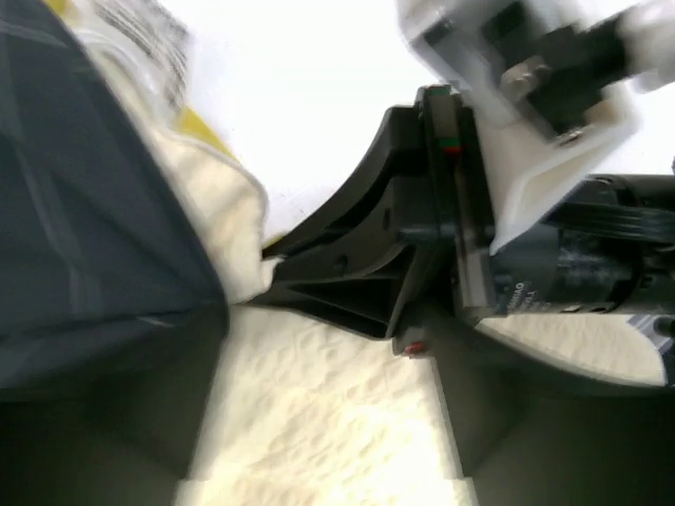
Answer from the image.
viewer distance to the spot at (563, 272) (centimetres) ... 12.9
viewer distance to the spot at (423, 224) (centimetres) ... 11.8
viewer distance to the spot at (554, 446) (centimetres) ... 6.1
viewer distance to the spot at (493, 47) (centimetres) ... 8.2
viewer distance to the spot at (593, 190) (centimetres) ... 13.3
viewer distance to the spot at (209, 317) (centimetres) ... 13.1
